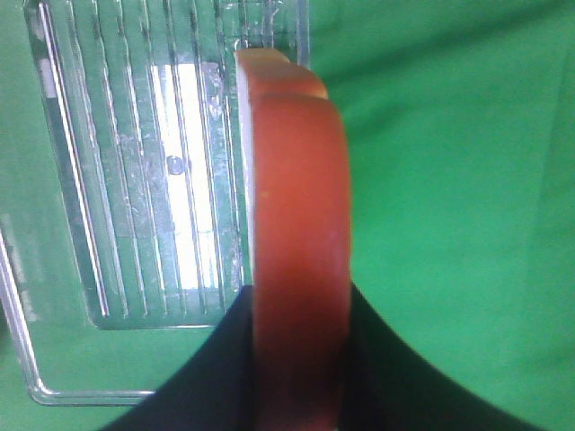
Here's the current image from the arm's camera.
How far is the point at (4,172) from where the picture was taken?
approx. 22.9 cm

Answer this for the image: the point at (5,346) closer to the camera than the point at (482,166)?
no

So how far away from us is the point at (529,109) in this picture?
approx. 21.1 cm

